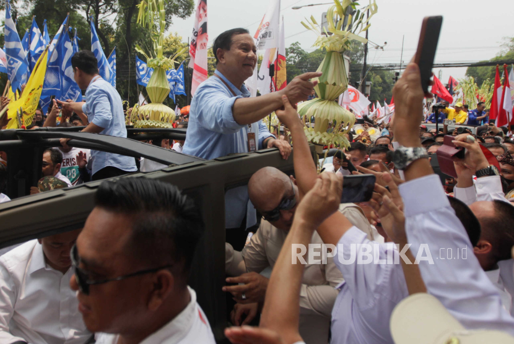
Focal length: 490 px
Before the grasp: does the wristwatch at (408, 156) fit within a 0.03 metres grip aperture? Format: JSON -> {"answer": false}
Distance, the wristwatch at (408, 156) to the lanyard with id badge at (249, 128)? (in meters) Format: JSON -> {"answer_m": 1.05}
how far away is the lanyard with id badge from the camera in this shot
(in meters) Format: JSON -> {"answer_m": 2.07}
